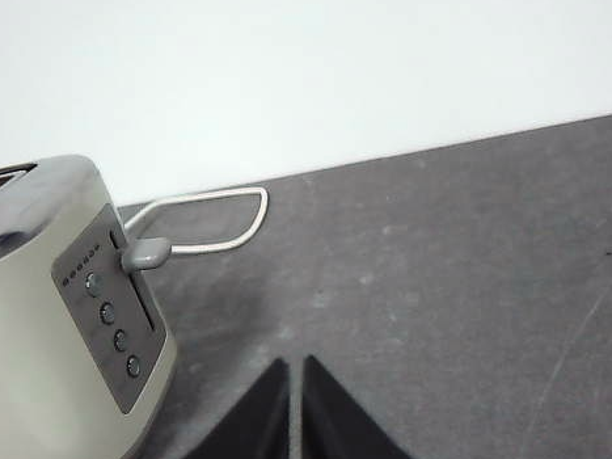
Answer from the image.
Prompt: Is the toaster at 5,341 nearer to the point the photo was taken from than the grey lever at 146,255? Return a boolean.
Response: True

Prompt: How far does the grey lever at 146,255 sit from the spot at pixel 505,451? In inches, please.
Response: Roughly 9.5 inches

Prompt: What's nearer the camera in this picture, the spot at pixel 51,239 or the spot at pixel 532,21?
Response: The spot at pixel 51,239

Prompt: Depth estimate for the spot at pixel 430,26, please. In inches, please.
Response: Roughly 26.7 inches

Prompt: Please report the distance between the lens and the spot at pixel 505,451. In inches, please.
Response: Roughly 12.9 inches

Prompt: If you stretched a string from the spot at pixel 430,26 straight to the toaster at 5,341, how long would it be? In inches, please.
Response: Roughly 22.0 inches

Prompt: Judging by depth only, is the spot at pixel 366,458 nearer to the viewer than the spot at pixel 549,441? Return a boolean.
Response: True

